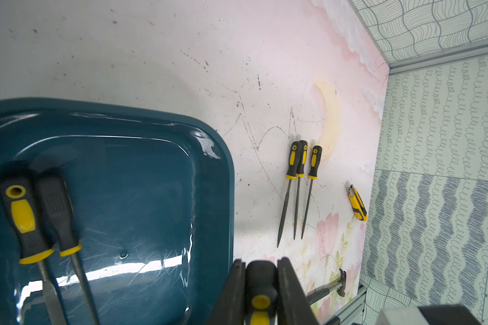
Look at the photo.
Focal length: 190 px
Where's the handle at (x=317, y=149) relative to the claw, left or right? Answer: Confirmed: right.
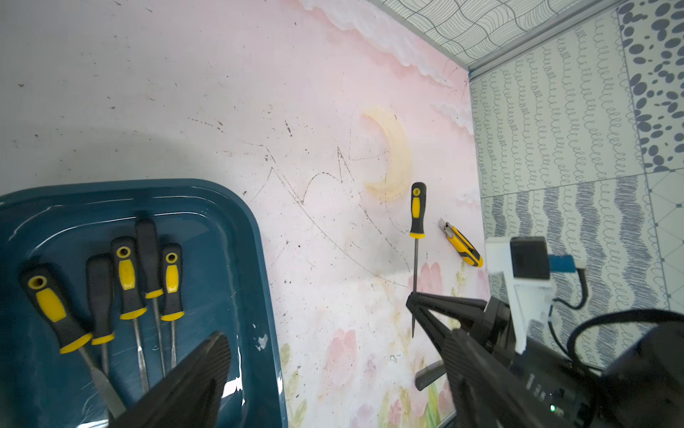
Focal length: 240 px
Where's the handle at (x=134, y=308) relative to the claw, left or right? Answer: Confirmed: left.
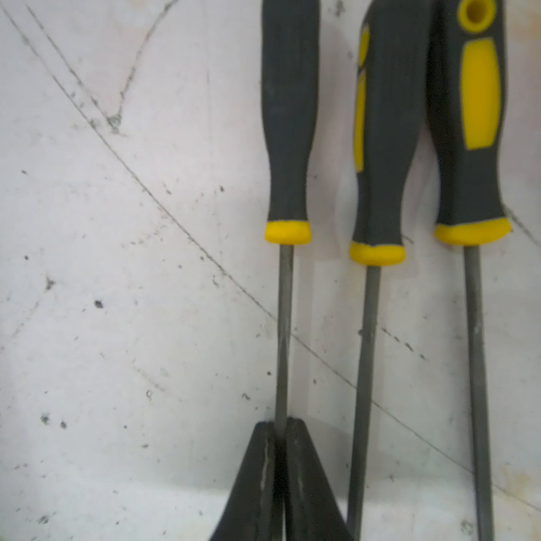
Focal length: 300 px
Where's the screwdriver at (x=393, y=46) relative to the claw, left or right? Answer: Confirmed: right.
